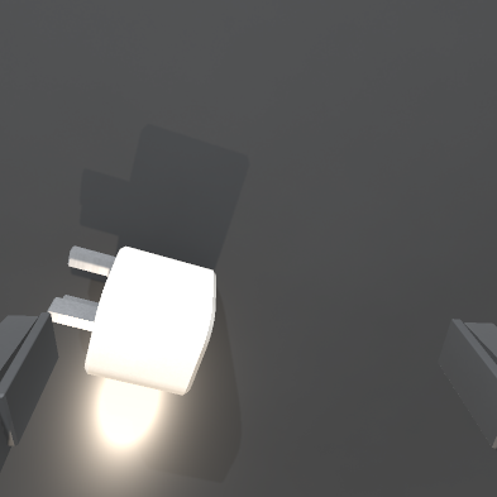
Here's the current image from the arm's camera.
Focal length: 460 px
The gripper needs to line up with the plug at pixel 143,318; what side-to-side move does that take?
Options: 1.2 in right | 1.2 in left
1.2 in left
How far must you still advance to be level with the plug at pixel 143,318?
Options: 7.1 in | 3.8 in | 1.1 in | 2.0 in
1.1 in
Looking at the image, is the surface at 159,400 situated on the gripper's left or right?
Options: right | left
left
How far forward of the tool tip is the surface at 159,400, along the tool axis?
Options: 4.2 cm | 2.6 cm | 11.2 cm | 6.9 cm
6.9 cm
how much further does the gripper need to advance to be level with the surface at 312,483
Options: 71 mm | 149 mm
71 mm
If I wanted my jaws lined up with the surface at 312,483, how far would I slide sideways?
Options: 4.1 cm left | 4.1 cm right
4.1 cm right
